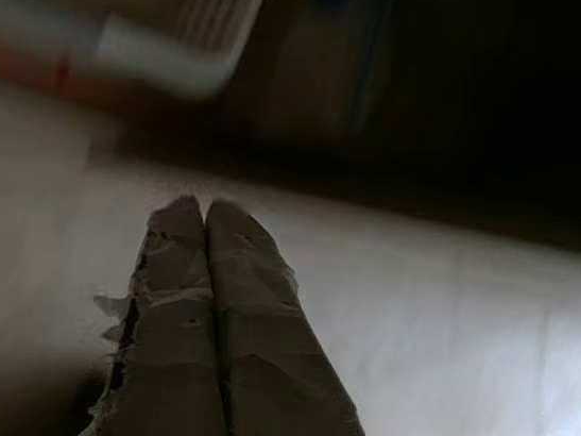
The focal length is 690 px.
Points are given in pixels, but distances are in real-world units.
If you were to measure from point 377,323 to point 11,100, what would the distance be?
0.57m

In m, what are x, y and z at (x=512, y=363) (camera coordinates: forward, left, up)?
(1.099, -0.323, -0.219)

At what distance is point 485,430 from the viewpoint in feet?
3.57

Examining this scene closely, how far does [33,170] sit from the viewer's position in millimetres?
626

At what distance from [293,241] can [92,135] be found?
33.0cm

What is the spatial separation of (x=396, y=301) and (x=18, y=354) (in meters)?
0.50

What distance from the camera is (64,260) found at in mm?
657

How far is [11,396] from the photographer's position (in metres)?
0.64

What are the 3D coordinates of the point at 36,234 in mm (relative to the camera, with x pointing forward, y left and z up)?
(636, 246, -15)

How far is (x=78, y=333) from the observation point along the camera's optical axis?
0.68 m

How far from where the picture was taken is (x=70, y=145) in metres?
0.65

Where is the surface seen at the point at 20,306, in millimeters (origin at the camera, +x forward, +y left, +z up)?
(635, 264, -86)

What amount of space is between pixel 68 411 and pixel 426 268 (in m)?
0.50

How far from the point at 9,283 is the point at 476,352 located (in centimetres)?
68.8

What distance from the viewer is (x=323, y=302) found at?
0.86 meters

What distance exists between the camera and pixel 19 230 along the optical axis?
62.5 centimetres

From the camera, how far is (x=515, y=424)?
3.716 ft
